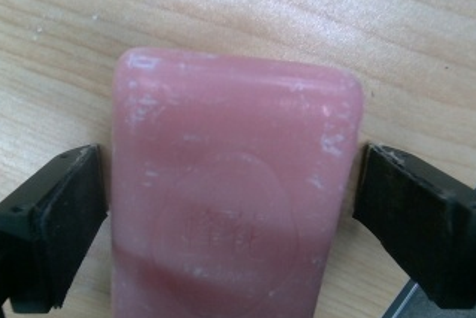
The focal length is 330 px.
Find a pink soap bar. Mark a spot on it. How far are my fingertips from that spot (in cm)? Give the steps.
Where the fingertips would meet: at (238, 170), depth ≈ 11.2 cm
Pink soap bar: at (236, 127), depth ≈ 5.7 cm
Ahead = object depth - fingertip depth = 5.7 - 11.2 = -5.5 cm
Right of the fingertips ≈ -0.5 cm
Down from the fingertips ≈ -1.1 cm
Straight-line distance = √(ahead² + right² + down²) = √((-5.5)² + (-0.5)² + (-1.1)²) = 5.6 cm
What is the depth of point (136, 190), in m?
0.061
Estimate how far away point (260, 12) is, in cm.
8.3
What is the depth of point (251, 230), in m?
0.063
